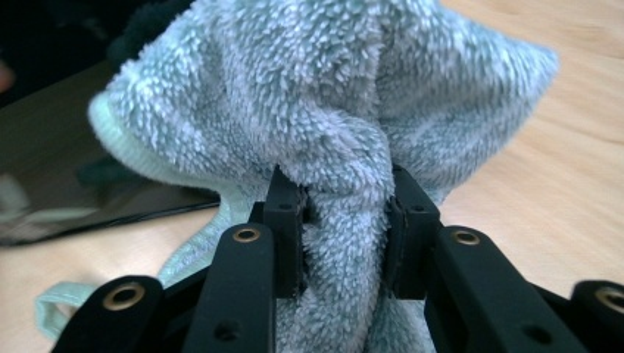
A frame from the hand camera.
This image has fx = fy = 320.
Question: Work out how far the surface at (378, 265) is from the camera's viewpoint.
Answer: Approximately 3.4 inches

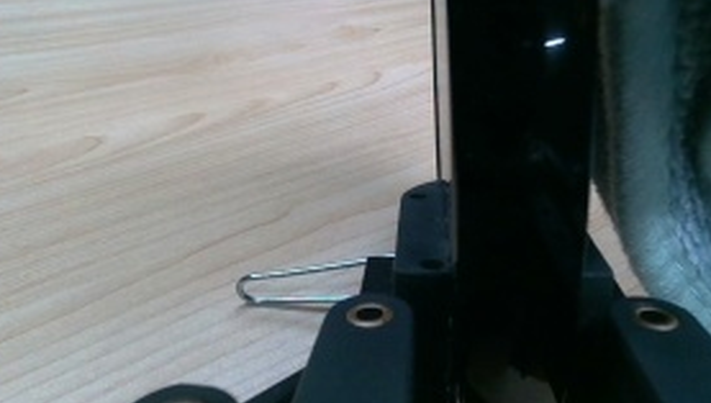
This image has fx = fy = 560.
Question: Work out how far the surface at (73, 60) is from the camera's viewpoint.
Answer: Approximately 13.4 inches

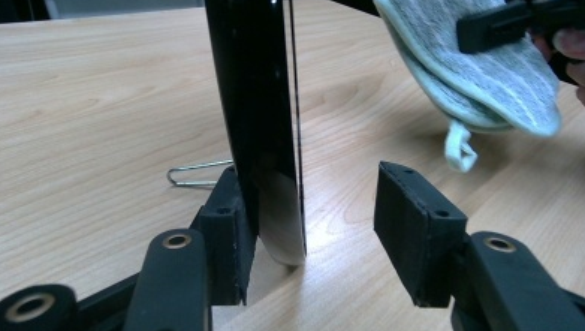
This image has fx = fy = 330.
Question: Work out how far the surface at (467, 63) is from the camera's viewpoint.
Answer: Approximately 8.8 inches

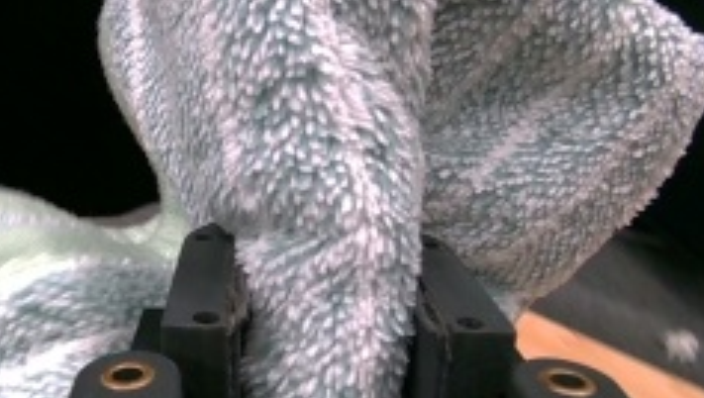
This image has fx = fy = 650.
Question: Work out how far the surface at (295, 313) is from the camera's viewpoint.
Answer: Approximately 3.2 inches

